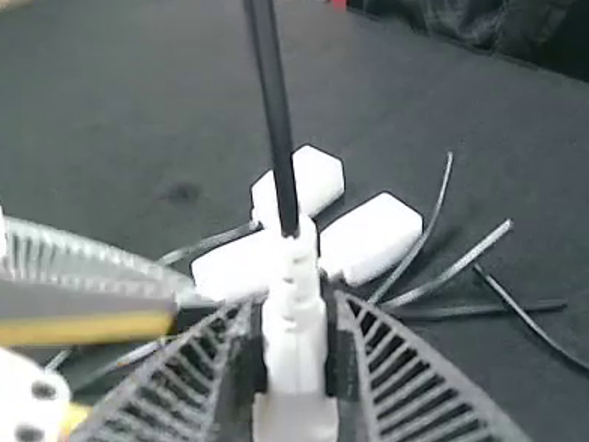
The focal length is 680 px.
The camera sees the spot at (332, 393) at a depth of 12.3 centimeters.
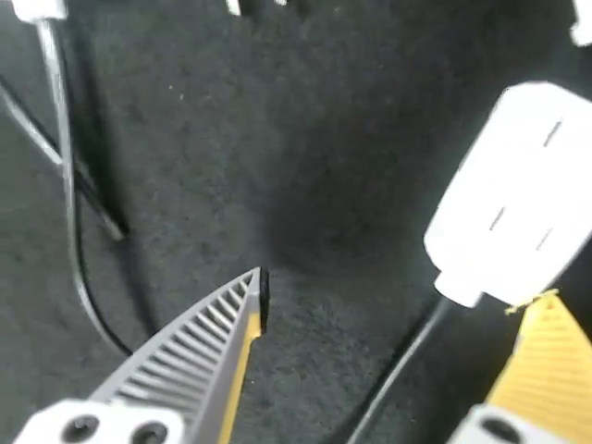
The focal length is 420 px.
The camera sees the slotted socket at pixel (513, 198) at a depth of 10.3 centimeters.
